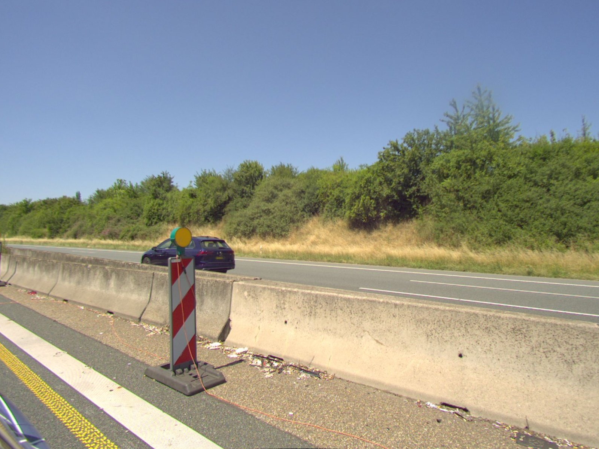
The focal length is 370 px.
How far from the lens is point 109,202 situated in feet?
237

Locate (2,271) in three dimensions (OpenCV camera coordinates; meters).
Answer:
(-8.84, 1.35, 11.20)

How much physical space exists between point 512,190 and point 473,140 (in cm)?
491

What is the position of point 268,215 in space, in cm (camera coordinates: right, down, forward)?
(-308, -86, 3737)

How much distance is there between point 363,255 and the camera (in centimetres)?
2371

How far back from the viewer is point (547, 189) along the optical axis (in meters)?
22.2

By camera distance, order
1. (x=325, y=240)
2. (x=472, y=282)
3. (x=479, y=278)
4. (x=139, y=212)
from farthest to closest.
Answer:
(x=139, y=212) → (x=325, y=240) → (x=479, y=278) → (x=472, y=282)

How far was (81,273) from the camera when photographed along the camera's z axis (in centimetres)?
797

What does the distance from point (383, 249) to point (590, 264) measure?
10129 millimetres

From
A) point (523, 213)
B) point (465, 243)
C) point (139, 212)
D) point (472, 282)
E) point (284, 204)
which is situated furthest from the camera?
point (139, 212)

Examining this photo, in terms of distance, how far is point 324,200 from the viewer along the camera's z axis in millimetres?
35640

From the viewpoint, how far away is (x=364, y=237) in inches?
1158

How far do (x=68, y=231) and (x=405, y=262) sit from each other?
7178cm

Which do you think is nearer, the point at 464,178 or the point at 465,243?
the point at 465,243

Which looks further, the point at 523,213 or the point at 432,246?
the point at 432,246

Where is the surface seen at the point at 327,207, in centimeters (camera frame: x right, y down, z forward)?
(252, -156, 3436)

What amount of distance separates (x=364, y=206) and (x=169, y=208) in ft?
107

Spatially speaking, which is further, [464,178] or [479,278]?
[464,178]

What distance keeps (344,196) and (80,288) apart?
27492mm

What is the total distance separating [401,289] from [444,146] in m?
20.9

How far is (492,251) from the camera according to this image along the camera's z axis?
21006 mm

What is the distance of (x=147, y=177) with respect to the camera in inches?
2619

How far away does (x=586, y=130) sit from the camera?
26883mm
